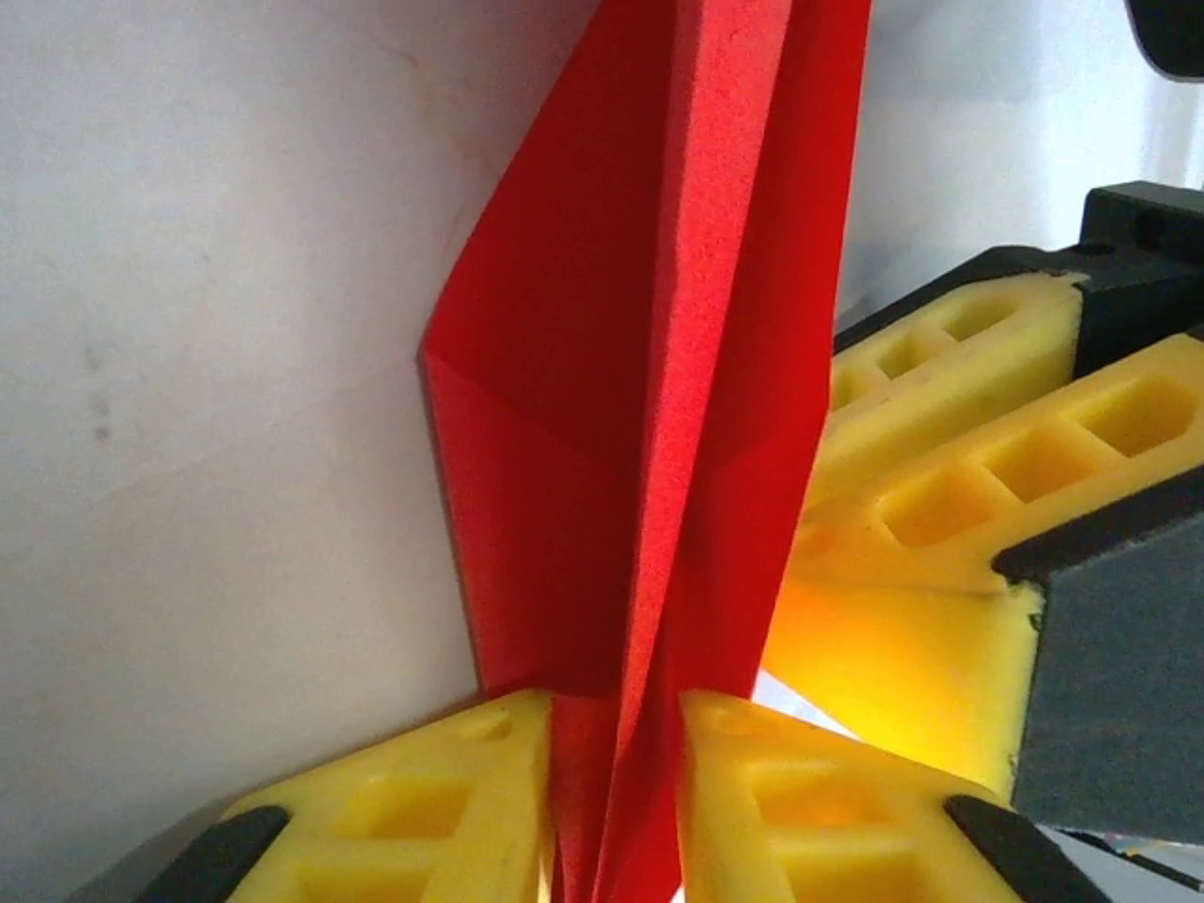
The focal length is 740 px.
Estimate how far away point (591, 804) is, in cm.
8.5
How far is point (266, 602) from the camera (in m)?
0.069
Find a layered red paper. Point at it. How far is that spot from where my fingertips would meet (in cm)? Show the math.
Where the fingertips would meet: pixel (615, 725), depth ≈ 9.4 cm
Layered red paper: pixel (629, 343), depth ≈ 7.1 cm
Ahead = object depth - fingertip depth = 7.1 - 9.4 = -2.3 cm
Right of the fingertips ≈ 0.1 cm
Down from the fingertips ≈ -4.5 cm
Straight-line distance = √(ahead² + right² + down²) = √((-2.3)² + 0.1² + (-4.5)²) = 5.1 cm
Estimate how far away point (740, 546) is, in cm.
8.7
